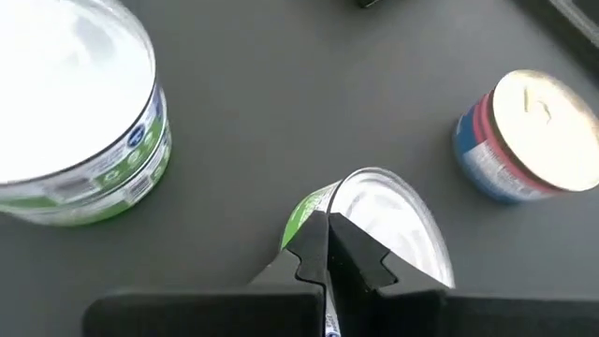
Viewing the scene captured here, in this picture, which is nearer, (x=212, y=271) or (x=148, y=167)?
(x=148, y=167)

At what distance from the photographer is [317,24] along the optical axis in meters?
0.242

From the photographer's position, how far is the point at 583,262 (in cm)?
21.7

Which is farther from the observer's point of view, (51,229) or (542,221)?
(542,221)

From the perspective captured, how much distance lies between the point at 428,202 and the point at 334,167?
0.069 m

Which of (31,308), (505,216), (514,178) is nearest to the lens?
(31,308)

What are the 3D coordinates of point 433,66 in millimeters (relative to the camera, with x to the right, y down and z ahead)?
(115, -89, 259)

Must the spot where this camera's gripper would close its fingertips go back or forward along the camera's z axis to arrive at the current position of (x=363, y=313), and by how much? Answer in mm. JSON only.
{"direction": "back", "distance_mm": 43}

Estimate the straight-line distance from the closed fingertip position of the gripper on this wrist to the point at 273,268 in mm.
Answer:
47

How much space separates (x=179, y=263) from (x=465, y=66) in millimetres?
278

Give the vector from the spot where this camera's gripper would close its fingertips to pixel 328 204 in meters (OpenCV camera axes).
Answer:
(0.001, -0.005, 0.012)

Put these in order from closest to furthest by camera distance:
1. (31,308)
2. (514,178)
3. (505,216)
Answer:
(31,308), (514,178), (505,216)

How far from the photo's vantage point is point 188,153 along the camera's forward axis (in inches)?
6.87

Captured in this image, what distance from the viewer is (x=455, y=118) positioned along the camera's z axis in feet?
0.792

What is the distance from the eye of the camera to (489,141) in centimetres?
18.9

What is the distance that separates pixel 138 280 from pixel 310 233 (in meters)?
0.106

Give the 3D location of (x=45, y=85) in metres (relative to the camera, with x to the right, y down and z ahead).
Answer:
(-0.087, -0.029, 0.103)

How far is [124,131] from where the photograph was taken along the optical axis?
0.104 metres

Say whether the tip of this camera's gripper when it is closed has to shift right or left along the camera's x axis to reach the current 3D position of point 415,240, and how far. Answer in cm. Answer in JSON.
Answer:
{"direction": "right", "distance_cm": 4.6}

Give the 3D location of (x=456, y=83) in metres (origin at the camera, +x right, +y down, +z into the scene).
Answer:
(0.134, -0.074, 0.258)

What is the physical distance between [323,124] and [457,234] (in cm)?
11.5

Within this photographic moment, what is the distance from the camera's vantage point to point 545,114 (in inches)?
7.84

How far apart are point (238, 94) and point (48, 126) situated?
0.115 m

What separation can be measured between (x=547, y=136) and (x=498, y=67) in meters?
0.121

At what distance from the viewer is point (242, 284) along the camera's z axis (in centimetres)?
15.5

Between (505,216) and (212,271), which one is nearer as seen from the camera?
(212,271)

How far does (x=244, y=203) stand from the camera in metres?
0.171
